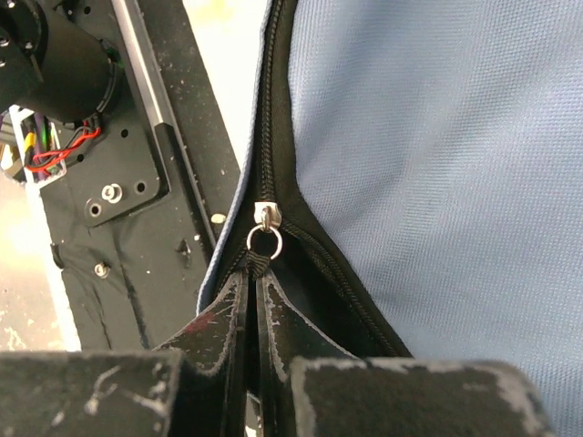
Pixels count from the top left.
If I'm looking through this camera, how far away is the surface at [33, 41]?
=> 188 millimetres.
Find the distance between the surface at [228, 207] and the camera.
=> 266 millimetres.
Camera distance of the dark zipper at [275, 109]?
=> 145 millimetres.
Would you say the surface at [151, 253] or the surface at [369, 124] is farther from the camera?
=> The surface at [151, 253].
